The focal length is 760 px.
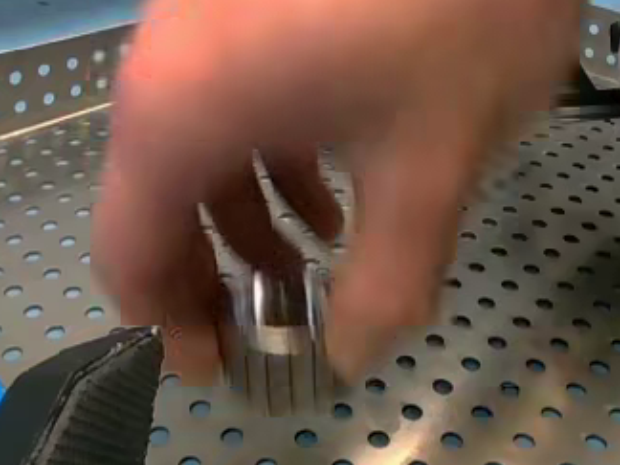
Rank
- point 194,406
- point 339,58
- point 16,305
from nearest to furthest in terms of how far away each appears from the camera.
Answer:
point 339,58 < point 194,406 < point 16,305

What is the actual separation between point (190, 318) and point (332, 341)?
3.2 cm

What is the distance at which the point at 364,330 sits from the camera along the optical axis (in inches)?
5.94

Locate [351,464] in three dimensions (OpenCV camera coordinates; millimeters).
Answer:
(12, 65, 209)

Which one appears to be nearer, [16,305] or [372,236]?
[372,236]

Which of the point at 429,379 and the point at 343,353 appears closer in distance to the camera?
the point at 343,353

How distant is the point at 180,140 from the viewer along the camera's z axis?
0.133m

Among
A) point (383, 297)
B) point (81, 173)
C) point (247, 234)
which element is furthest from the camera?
point (81, 173)

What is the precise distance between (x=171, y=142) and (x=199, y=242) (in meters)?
0.029

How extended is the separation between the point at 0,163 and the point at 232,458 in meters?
0.202

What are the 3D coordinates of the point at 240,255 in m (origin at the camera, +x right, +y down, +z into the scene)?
(-0.017, 0.006, 0.182)

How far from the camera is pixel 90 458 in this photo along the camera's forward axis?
0.264 feet

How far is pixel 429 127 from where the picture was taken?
132mm

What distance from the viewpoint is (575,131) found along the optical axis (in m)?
0.389

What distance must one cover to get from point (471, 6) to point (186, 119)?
0.053 metres

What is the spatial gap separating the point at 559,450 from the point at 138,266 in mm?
135

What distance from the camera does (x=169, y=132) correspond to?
0.132m

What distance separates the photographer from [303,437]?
0.217 metres

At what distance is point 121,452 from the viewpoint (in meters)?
0.090

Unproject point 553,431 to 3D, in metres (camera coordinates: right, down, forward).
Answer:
(0.072, 0.059, 0.219)

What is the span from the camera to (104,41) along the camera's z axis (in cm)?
38.6

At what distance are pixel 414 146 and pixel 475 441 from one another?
0.116m

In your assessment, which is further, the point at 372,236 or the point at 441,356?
the point at 441,356
